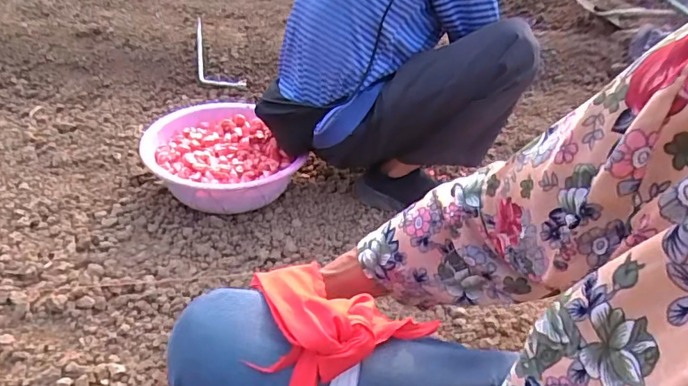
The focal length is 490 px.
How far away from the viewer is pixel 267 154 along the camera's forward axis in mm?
1186

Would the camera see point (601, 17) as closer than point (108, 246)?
No

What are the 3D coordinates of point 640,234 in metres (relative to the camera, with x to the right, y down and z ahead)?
(0.134, 0.019, 0.224)

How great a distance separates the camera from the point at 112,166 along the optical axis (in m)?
1.257

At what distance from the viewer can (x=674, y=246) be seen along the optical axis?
0.189 metres

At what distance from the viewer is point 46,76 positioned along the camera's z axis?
1577 mm

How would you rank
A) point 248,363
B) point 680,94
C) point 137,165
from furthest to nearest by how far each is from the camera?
1. point 137,165
2. point 248,363
3. point 680,94

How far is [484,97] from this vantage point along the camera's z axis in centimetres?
91.2

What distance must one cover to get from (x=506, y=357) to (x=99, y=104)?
57.60 inches

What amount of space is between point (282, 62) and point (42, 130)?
77.6 centimetres

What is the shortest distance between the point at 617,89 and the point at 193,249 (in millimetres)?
909

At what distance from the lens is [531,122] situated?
62.89 inches

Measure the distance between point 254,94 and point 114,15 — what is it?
40.88 inches

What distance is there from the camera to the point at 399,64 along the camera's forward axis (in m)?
1.013

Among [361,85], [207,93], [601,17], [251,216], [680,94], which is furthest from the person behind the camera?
[601,17]

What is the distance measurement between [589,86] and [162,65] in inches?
58.92

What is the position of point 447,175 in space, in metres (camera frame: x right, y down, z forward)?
(0.276, -0.045, 1.317)

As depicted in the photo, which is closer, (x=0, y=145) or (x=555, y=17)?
(x=0, y=145)

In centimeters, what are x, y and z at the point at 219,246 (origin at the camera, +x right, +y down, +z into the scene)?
(-26.1, 11.3, 103.9)

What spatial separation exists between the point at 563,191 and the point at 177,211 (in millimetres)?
985

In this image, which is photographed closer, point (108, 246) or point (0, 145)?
point (108, 246)

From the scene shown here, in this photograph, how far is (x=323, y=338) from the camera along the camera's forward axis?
324 millimetres

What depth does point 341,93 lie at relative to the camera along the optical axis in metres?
1.018
